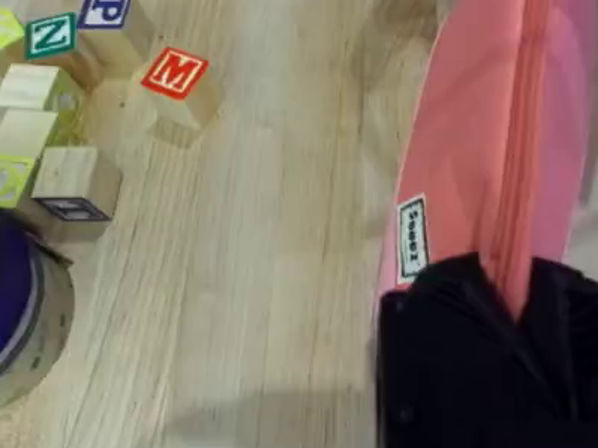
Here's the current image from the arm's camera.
<question>I need to know: is the spot at pixel 17,403 nearer the camera than the spot at pixel 363,77 is?</question>
<answer>yep</answer>
<question>The spot at pixel 263,237 or the spot at pixel 216,38, farther from camera?</question>
<answer>spot at pixel 216,38</answer>
<question>What's the spatial distance between the bag stand lettered wooden blocks @ 57,102 and the spot at pixel 363,77 in inches?</question>
<answer>6.9</answer>
<question>The bag stand lettered wooden blocks @ 57,102 — depth in inches?</question>
<answer>12.9</answer>
<question>how far is the spot at pixel 17,403 from the spot at pixel 227,180 in real life
[inches]</question>
<answer>5.9</answer>
